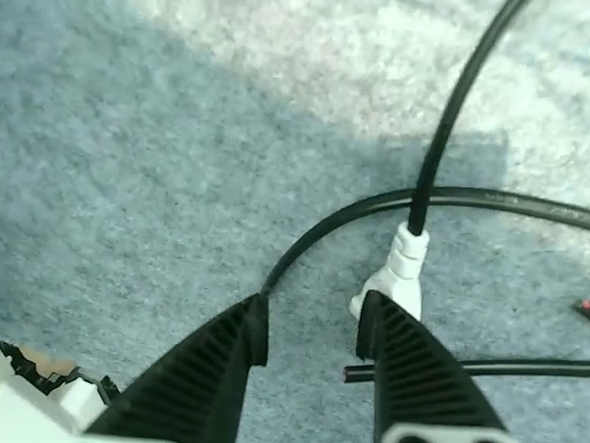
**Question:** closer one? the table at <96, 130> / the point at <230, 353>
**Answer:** The point at <230, 353> is closer to the camera.

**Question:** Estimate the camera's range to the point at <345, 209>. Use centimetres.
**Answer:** The point at <345, 209> sits about 12.9 centimetres away.

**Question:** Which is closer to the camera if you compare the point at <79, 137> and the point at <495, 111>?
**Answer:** The nearer one is the point at <495, 111>.

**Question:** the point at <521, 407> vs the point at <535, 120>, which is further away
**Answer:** The more distant is the point at <521, 407>.

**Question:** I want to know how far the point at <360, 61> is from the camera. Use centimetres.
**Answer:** Somewhere near 10.9 centimetres.

